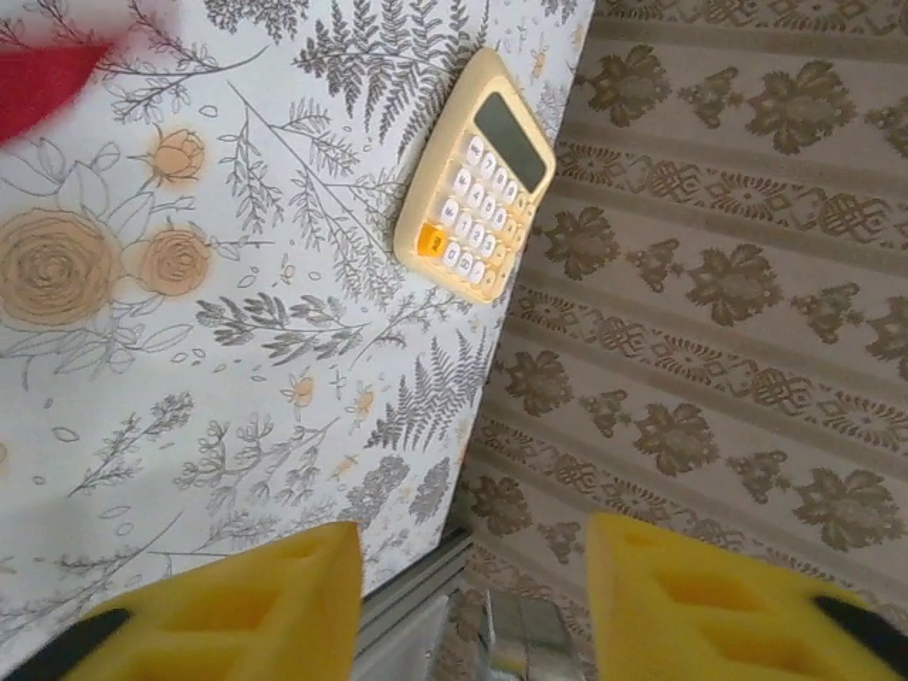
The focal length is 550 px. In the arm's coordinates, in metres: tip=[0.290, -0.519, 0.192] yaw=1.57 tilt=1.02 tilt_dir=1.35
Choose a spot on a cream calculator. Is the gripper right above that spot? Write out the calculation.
Cream calculator: at (475, 178)
Where the gripper would land: (1, 291)
Error right in the picture ≈ 0.227 m
Error up in the picture ≈ -0.033 m, ignoring height (the point only appears above the landing spot because of the viewpoint)
Picture right, in the arm's axes = (cos(yaw), sin(yaw)) = (cos(1.57), sin(1.57)) = (0.001, 1.000)
Picture up, in the arm's axes = (-sin(yaw), cos(yaw)) = (-1.000, 0.001)
Move = error right * picture right + error up * picture up = 0.227 * (0.001, 1.000) + (-0.033) * (-1.000, 0.001) = (0.033, 0.227) m
Target = tip + move = (0.290, -0.519) + (0.033, 0.227) = (0.323, -0.292) m
Length of the move = sqrt(0.033^2 + 0.227^2) = 0.229 m
Lined up (within 0.02 m)? 0.229 >= 0.02, so no
